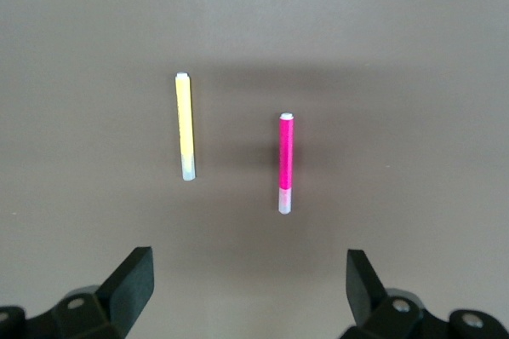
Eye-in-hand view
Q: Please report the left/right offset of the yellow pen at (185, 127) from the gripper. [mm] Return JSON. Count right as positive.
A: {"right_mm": -92}
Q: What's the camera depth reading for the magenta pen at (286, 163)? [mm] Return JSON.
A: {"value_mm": 407}
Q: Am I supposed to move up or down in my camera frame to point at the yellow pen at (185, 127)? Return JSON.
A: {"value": "up"}
